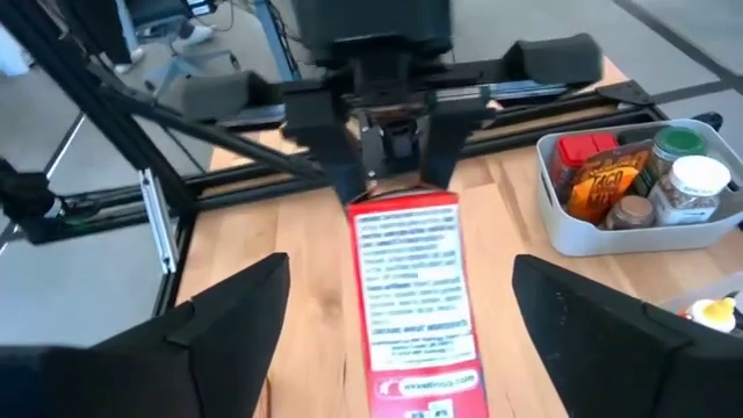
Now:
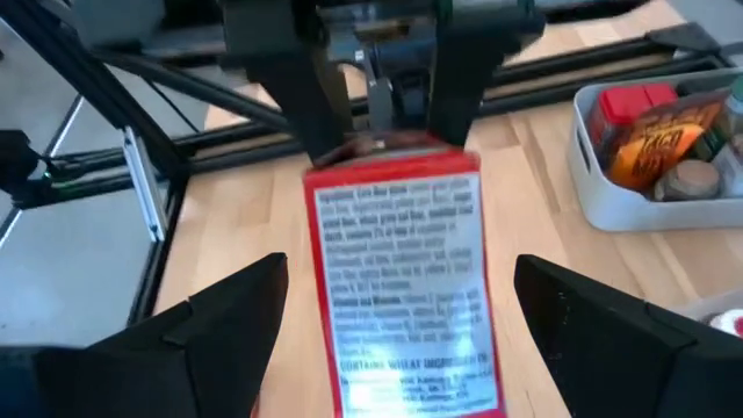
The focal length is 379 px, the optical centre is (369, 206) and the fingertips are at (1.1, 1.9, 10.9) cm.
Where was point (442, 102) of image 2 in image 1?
[432, 159]
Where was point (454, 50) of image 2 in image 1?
[440, 127]
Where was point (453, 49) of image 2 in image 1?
[439, 126]
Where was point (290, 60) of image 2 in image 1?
[329, 131]
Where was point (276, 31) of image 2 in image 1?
[321, 114]
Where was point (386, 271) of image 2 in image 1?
[402, 267]
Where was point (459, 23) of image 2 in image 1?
[442, 110]
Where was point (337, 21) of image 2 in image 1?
[358, 106]
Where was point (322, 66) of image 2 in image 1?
[348, 134]
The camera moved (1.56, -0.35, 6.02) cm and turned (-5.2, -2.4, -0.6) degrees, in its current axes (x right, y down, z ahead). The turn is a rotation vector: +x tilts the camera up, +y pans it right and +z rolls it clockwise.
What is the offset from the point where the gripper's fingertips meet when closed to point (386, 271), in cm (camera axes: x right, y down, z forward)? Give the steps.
In image 1: (402, 267)
Lens distortion: small
Without the rotation = (402, 267) rotated by (5.2, 2.4, 0.6) degrees = (417, 233)
Shift in y = 233 - 271 = -38 px
Pixels from centre = 233 - 206 = 27 px
Depth = (focal length * move down - pixels from centre * move ahead) / shift = (379 * (-0.35) - 27 * 6.02) / (-38) = (-132.65 - 162.54) / (-38) = -295.19 / (-38) = 7.8 cm
Right of the camera = (x - centre x) * depth / focal length = (386 - 369) * 7.8 / 379 = 0.3 cm
Down from the camera = (y - centre y) * depth / focal length = (271 - 206) * 7.8 / 379 = 1.3 cm
From the fingertips = (right, down, depth) - fingertips = (0.3, 1.3, 7.8) - (1.1, 1.9, 10.9) = (-0.8, -0.6, -3.1) cm
Between the fingers? maybe
